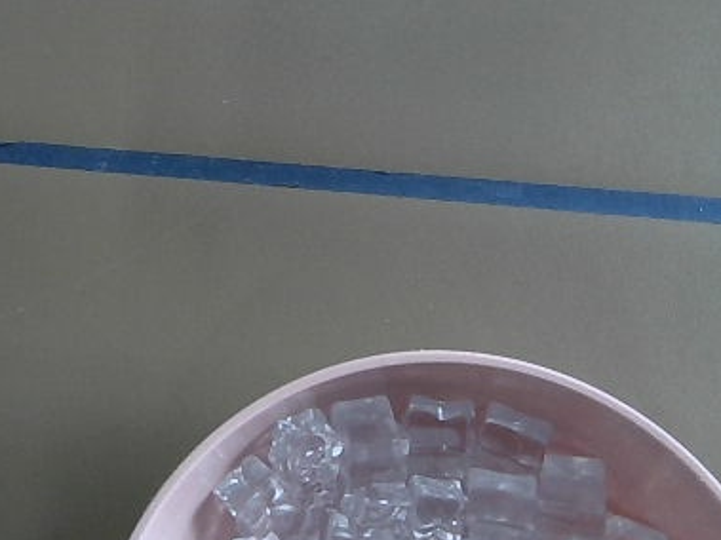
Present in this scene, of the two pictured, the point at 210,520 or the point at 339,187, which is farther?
the point at 339,187

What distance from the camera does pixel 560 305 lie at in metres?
0.359

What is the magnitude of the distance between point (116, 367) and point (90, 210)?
67 millimetres

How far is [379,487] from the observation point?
11.94 inches

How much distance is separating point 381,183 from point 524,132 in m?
0.061

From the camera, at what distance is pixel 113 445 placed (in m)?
0.355

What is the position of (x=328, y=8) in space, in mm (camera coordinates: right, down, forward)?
(-14, -110, 367)

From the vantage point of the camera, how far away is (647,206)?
0.361 m

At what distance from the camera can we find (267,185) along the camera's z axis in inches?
14.26

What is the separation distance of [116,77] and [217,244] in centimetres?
8.4

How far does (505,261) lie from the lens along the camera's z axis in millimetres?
360

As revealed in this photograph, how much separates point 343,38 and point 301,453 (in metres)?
0.173

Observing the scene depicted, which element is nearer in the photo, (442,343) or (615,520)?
(615,520)

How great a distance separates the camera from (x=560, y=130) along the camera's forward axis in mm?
363

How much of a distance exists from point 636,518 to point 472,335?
0.297ft

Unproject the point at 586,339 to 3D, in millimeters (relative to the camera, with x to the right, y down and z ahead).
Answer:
(89, 27, 358)

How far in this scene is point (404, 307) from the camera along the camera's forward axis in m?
0.359

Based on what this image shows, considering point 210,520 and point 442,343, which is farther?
point 442,343

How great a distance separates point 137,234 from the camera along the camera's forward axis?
0.361 m

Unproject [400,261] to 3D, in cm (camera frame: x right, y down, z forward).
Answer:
(1.6, -0.4, 36.0)
